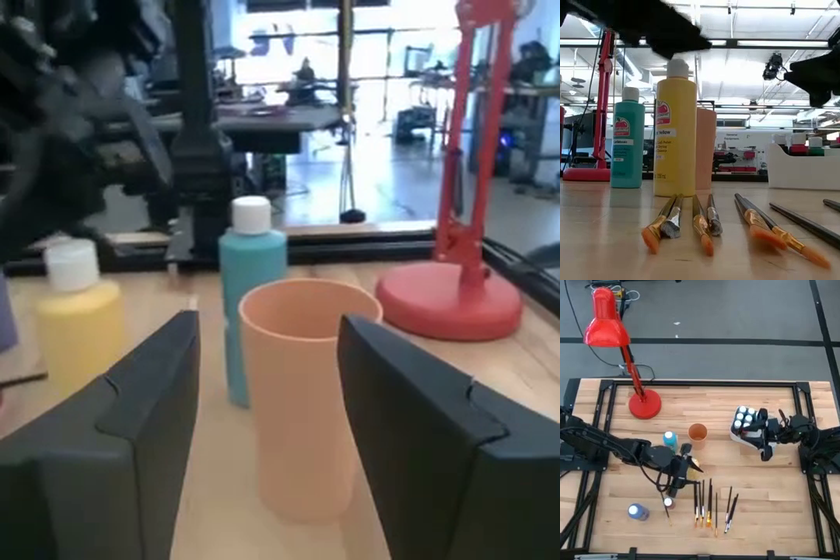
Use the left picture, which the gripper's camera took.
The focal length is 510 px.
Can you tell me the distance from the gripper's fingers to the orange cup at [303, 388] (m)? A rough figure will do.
0.15
